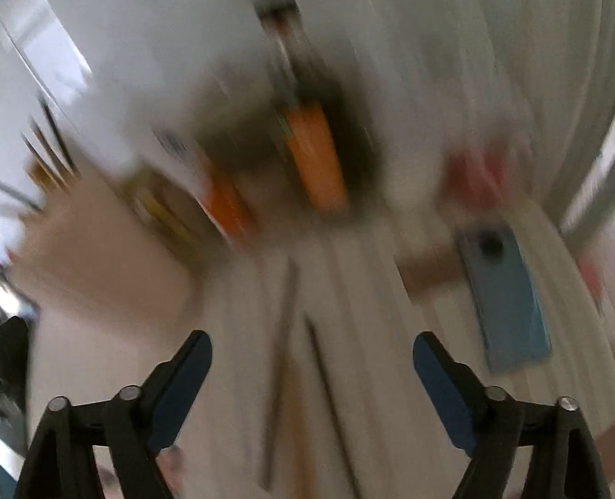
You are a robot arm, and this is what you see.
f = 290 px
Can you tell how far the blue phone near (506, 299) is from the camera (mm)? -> 228
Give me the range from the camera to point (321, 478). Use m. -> 0.195
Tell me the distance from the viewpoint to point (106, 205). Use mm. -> 223
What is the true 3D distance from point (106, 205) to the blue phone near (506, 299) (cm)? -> 39.9
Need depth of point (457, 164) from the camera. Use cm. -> 22.5
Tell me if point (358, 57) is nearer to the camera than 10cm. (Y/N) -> N
